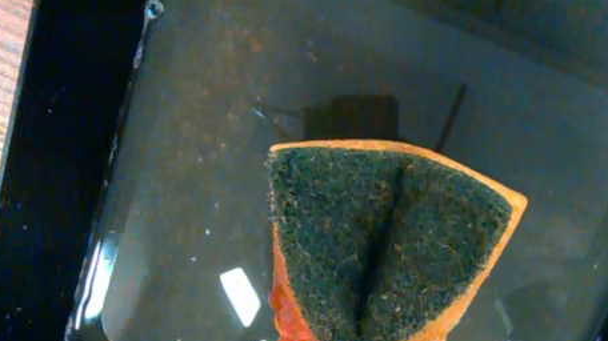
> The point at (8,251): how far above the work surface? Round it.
3 cm
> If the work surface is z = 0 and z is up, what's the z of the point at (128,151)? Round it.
0 cm
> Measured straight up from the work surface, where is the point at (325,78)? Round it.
0 cm
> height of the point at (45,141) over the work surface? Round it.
3 cm
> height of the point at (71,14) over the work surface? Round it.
3 cm
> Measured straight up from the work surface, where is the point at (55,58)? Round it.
3 cm
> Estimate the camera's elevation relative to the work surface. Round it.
14 cm
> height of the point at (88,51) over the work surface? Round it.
2 cm
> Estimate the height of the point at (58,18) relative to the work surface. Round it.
3 cm
